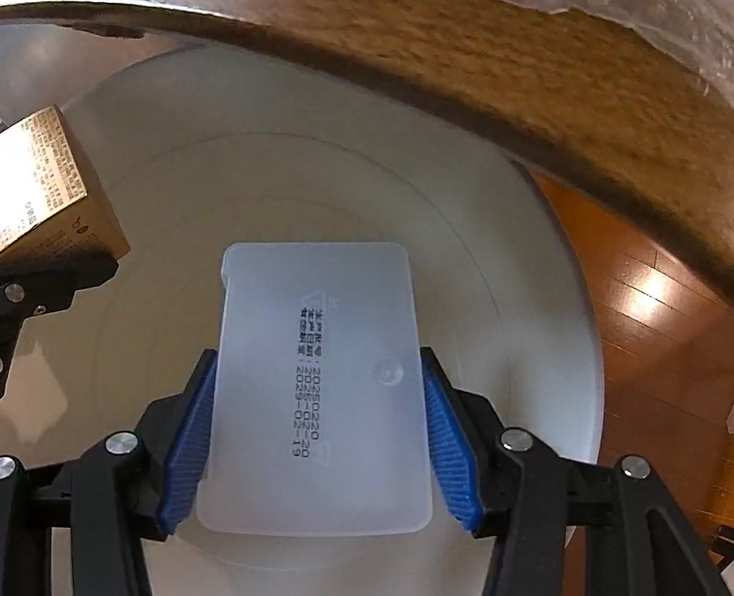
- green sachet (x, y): can't see any green sachet
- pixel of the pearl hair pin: pearl hair pin not visible
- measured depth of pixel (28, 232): 9.6 cm
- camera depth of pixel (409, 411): 10.5 cm
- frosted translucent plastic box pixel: (319, 387)
